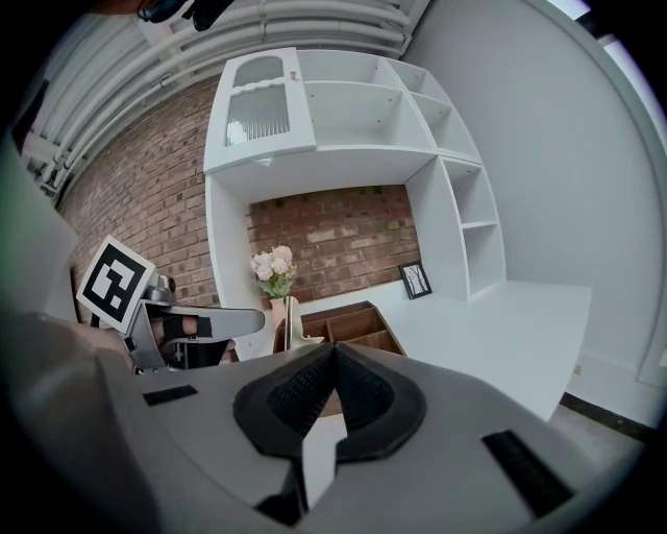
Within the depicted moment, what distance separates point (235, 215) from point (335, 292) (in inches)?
19.30

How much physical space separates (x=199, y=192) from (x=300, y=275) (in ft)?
2.13

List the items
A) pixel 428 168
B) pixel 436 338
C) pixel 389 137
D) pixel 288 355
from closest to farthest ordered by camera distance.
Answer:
1. pixel 288 355
2. pixel 436 338
3. pixel 428 168
4. pixel 389 137

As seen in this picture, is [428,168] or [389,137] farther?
[389,137]

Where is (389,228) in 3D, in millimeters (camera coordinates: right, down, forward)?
(254, -175, 716)

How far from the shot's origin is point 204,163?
29.4cm

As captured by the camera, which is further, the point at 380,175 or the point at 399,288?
the point at 399,288

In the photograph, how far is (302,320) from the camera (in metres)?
0.33

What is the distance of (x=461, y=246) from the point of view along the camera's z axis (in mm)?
437

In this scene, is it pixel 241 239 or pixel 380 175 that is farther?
pixel 380 175

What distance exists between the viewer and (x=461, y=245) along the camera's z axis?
0.44 m

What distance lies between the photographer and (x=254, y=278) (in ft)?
1.82

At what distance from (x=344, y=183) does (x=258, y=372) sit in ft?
2.08

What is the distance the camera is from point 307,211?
658 millimetres

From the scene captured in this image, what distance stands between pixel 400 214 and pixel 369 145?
0.42 m

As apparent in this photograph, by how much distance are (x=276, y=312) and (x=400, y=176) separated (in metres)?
0.71

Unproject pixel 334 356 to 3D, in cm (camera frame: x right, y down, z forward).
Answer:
(-0.1, 6.2, 9.9)

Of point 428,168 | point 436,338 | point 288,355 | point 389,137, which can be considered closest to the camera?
point 288,355

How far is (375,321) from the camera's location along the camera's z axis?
290mm

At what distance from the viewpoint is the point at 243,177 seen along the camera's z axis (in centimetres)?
38.1

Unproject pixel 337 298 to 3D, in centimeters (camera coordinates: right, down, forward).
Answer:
(0.5, 13.0, 60.7)

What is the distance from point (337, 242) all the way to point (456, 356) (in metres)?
0.57

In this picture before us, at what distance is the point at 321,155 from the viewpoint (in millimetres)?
378
